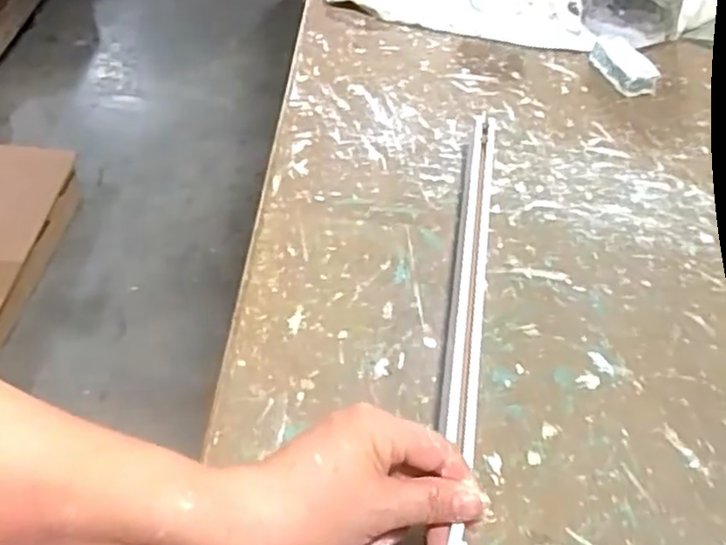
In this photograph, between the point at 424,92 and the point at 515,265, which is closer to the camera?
the point at 515,265

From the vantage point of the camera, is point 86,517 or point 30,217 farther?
point 30,217

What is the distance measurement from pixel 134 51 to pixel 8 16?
15.94 inches

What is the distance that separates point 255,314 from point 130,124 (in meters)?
1.917

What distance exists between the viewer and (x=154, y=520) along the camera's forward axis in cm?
27.7

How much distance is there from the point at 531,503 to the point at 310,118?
38.6 cm

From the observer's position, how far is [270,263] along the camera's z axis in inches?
20.23

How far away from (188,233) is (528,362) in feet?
4.835

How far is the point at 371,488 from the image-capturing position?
30.7 cm

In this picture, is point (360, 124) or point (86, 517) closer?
point (86, 517)

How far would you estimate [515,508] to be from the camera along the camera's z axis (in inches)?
16.03

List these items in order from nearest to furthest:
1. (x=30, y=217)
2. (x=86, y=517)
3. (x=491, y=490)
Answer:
1. (x=86, y=517)
2. (x=491, y=490)
3. (x=30, y=217)

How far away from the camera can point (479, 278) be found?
0.465 metres

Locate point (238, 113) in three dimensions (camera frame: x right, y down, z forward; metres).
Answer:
(-0.398, -0.510, 2.222)

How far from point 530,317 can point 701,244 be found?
0.179 metres

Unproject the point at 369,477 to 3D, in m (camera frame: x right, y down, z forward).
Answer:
(0.003, 0.091, 0.309)

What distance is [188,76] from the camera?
7.811 ft

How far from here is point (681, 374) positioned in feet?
1.578

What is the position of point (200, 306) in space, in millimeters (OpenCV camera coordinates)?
(-394, 81, 1680)

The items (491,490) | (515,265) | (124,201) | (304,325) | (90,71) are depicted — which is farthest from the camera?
(90,71)

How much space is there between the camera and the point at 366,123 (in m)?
0.636

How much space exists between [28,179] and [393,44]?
4.241 feet

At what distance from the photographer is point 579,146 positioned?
0.640 m
